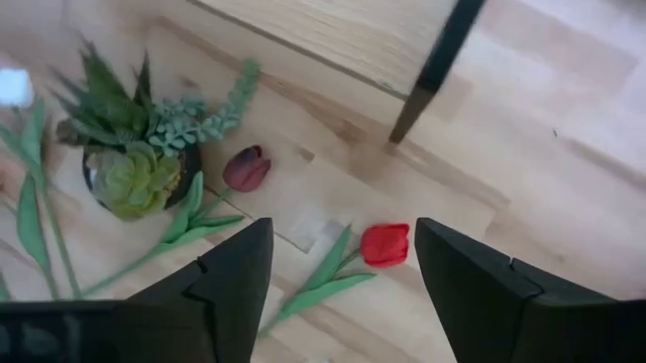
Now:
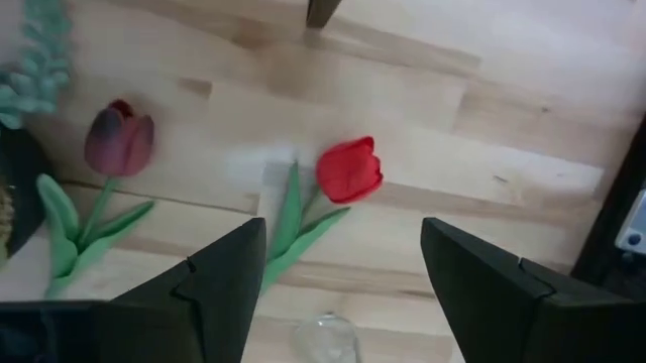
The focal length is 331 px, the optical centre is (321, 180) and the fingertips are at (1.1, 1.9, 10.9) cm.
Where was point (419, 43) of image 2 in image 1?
[465, 175]
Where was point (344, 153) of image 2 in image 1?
[385, 230]
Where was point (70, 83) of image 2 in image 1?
[235, 128]
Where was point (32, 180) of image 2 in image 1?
[193, 173]
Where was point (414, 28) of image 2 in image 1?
[464, 163]
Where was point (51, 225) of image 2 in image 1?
[184, 204]
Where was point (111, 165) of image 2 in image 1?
[237, 181]
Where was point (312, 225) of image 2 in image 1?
[343, 277]
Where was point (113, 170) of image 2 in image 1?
[235, 185]
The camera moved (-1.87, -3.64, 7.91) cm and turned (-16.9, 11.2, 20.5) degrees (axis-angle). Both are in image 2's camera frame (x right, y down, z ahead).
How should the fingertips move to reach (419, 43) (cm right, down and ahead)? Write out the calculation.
Same point in image 1: (465, 175)
Lens distortion: small
Without the rotation = (465, 175) rotated by (16.9, -11.2, -20.5) degrees = (373, 39)
Parallax in x = 373 - 419 = -46 px
Pixels from centre = 373 - 321 = 52 px
Depth = (focal length * move right - pixels from centre * move ahead) / parallax = (331 * (-1.87) - 52 * 7.91) / (-46) = (-618.97 - 411.32) / (-46) = -1030.29 / (-46) = 22.4 cm
Right of the camera = (x - centre x) * depth / focal length = (419 - 321) * 22.4 / 331 = 6.6 cm
Down from the camera = (y - centre y) * depth / focal length = (43 - 180) * 22.4 / 331 = -9.3 cm
Offset = (right, down, depth) - fingertips = (6.6, -9.3, 22.4) - (1.1, 1.9, 10.9) = (5.5, -11.2, 11.5) cm
Between the fingers? no
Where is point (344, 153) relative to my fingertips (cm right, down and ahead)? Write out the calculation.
Same point in image 1: (385, 230)
Lens distortion: small
Without the rotation = (385, 230) rotated by (16.9, -11.2, -20.5) degrees = (316, 120)
Parallax in y = 120 - 153 = -33 px
Pixels from centre = 120 - 180 = -60 px
Depth = (focal length * move down - pixels from centre * move ahead) / parallax = (331 * (-3.64) - (-60) * 7.91) / (-33) = (-1204.84 - (-474.6)) / (-33) = -730.24 / (-33) = 22.1 cm
Right of the camera = (x - centre x) * depth / focal length = (344 - 321) * 22.1 / 331 = 1.5 cm
Down from the camera = (y - centre y) * depth / focal length = (153 - 180) * 22.1 / 331 = -1.8 cm
Offset = (right, down, depth) - fingertips = (1.5, -1.8, 22.1) - (1.1, 1.9, 10.9) = (0.4, -3.7, 11.2) cm
Between the fingers? no
